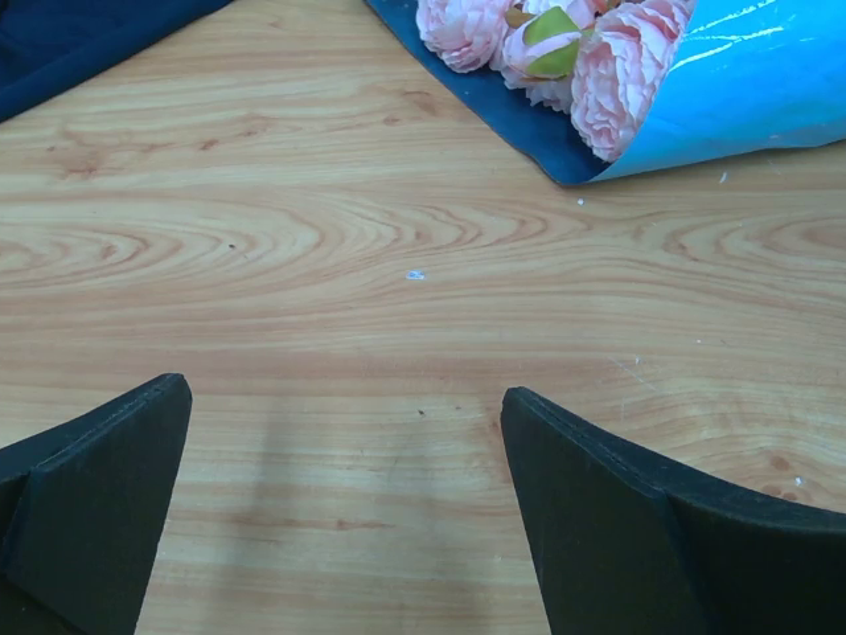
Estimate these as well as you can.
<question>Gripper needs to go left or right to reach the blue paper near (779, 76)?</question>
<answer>right</answer>
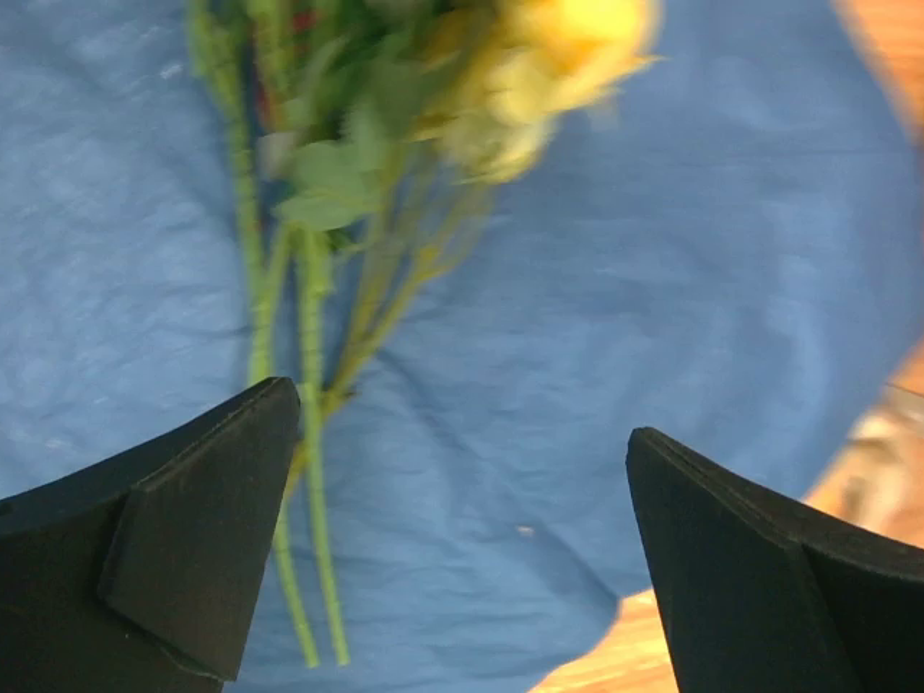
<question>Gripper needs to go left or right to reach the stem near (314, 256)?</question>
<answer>left</answer>
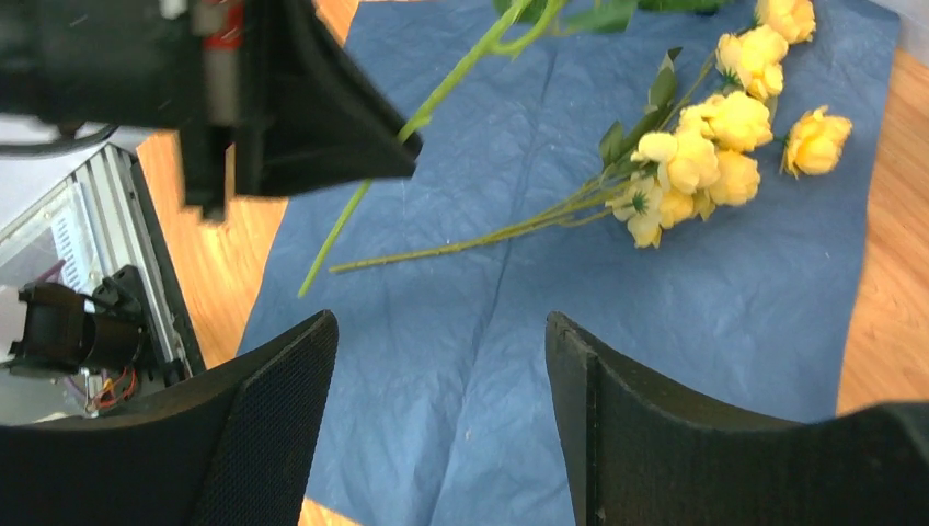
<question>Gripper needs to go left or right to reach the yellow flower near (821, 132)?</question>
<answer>right</answer>
